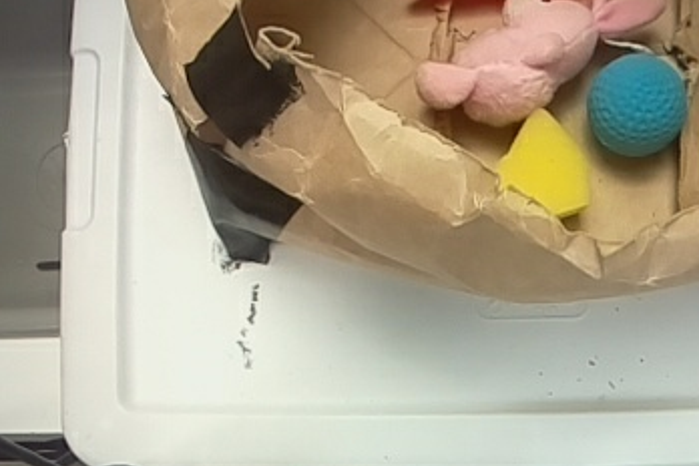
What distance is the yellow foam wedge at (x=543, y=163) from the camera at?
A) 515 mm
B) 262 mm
B
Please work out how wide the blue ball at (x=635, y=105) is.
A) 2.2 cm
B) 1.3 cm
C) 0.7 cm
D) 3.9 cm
D
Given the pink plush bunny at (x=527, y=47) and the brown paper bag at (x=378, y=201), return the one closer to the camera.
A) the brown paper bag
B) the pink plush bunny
A
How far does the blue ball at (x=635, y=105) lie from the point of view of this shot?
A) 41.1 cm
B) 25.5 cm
B
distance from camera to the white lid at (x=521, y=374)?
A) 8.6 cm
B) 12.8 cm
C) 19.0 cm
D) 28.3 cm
D
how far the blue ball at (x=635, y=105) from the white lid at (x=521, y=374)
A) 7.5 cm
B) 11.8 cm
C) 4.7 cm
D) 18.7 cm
B
